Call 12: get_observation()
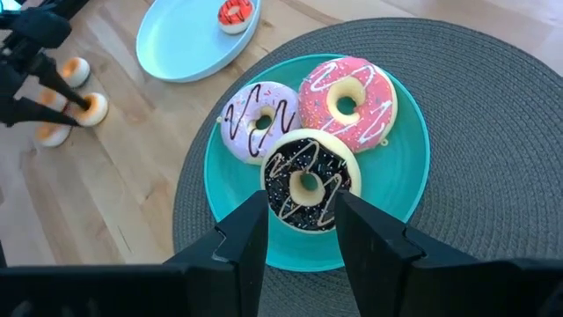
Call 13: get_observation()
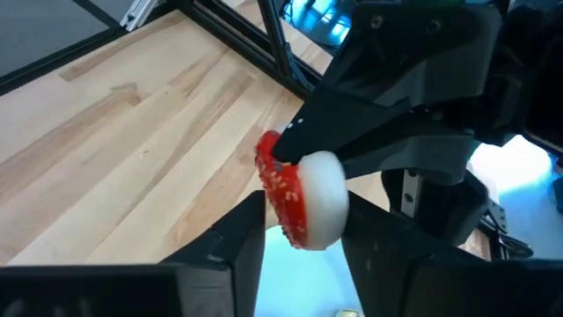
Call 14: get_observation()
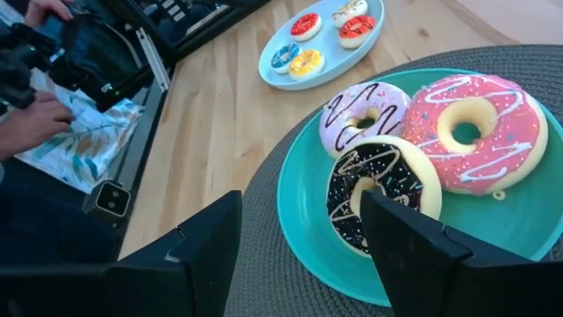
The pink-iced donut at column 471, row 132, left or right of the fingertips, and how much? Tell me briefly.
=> For the pink-iced donut at column 471, row 132: 12.2 cm to the right.
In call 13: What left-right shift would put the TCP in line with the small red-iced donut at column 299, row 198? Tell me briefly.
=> That's 0.5 cm to the left.
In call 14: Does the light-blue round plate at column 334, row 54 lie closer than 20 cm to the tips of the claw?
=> no
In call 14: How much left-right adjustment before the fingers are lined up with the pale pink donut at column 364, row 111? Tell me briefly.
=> Looks like 6.3 cm to the right.
